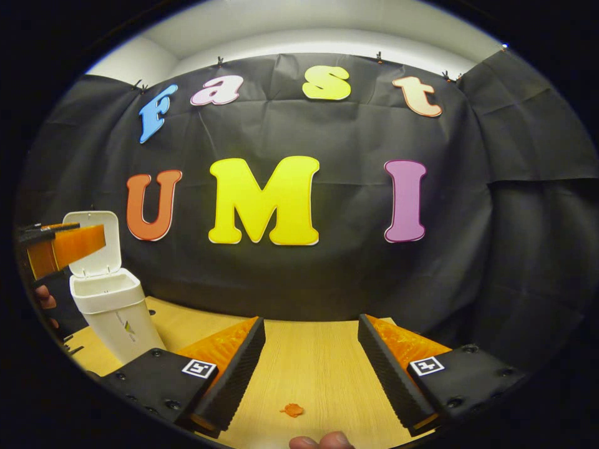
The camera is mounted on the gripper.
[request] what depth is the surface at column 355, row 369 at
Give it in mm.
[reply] 401 millimeters.
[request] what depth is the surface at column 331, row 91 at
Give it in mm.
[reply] 608 millimeters.
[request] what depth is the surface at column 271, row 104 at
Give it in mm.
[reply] 611 millimeters.
